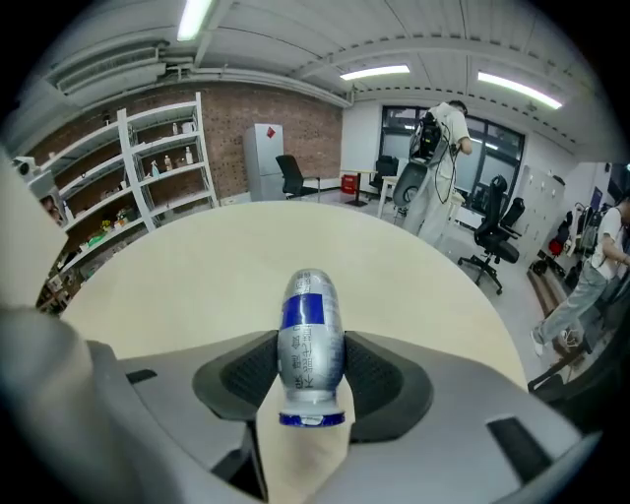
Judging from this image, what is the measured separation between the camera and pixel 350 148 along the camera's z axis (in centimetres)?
379.3

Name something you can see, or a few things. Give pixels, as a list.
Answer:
- bottle (311,335)

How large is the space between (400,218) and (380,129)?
2.747 meters

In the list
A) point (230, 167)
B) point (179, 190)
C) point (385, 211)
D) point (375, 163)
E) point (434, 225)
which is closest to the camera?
point (434, 225)

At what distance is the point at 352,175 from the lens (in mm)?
3774

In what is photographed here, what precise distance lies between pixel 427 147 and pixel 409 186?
1.294 ft

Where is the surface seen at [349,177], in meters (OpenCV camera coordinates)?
(1.079, -2.300, 3.846)

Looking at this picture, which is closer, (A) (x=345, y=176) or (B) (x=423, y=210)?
(B) (x=423, y=210)

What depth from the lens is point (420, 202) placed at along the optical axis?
3.883 feet

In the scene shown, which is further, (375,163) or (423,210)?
(375,163)

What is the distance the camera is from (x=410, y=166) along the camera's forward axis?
1.089 m

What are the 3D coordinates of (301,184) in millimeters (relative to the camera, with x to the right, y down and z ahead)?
(-154, -1113, 2091)

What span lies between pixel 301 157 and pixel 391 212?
2.509 m

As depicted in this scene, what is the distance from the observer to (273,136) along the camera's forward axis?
2035mm

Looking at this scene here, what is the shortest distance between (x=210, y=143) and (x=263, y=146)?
96.5 centimetres

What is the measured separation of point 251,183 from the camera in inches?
101.27

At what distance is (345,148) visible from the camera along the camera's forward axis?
3.907m

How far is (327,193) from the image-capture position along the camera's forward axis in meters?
4.005
